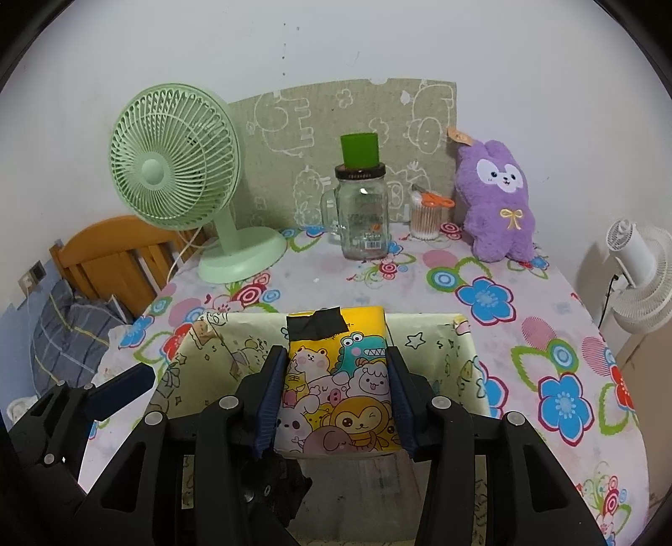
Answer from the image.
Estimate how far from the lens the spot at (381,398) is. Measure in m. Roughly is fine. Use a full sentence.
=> The estimated depth of the spot at (381,398) from the camera is 0.09 m.
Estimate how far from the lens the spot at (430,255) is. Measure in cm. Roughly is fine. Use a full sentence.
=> The range from the camera to the spot at (430,255) is 39 cm.
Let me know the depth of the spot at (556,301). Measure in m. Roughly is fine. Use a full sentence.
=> The spot at (556,301) has a depth from the camera of 0.27 m.
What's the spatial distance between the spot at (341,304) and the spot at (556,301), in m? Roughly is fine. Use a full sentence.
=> In the real scene, the spot at (341,304) and the spot at (556,301) are separated by 0.31 m, point to point.
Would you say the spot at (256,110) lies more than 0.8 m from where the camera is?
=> no
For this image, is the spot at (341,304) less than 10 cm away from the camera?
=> no
